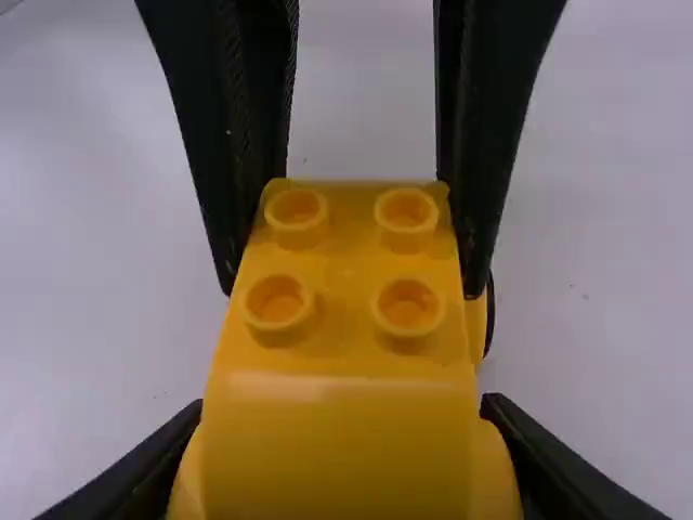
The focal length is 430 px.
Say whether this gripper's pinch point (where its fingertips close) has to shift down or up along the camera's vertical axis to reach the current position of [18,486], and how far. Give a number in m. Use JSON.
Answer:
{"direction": "down", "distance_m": 0.018}

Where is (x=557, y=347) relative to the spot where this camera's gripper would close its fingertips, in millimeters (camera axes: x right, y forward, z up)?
(57, 22, 12)

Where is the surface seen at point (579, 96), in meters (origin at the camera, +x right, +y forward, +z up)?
(0.106, 0.193, 0.077)

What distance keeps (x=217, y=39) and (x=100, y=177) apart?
13.8cm

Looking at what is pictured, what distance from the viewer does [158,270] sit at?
0.140m

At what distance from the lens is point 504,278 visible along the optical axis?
0.432 feet

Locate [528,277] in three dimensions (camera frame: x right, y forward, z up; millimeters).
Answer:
(56, 131, -4)

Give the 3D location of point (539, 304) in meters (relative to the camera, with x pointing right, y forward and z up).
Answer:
(0.057, 0.125, -0.012)

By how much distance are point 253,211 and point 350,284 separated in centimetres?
2.5

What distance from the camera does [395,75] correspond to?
212 millimetres

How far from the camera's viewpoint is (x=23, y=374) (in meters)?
0.118

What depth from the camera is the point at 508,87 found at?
0.060m

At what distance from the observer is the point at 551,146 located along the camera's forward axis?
171 millimetres

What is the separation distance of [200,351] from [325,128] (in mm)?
111

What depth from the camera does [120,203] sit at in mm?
162

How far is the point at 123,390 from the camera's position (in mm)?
114

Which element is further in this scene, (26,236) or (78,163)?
(78,163)

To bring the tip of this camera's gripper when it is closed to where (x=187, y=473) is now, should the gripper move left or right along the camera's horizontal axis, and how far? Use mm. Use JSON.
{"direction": "left", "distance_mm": 27}

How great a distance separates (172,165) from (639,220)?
0.581 feet

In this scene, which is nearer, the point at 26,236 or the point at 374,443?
the point at 374,443

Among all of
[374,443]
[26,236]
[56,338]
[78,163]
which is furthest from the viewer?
[78,163]

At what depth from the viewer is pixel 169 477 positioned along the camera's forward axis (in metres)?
0.070

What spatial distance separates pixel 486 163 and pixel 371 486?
0.164 ft

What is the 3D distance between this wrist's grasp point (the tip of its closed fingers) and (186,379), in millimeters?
49

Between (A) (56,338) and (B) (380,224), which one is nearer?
(B) (380,224)

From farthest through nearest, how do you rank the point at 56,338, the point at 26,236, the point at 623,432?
the point at 26,236, the point at 56,338, the point at 623,432

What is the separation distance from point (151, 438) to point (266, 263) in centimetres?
3.7
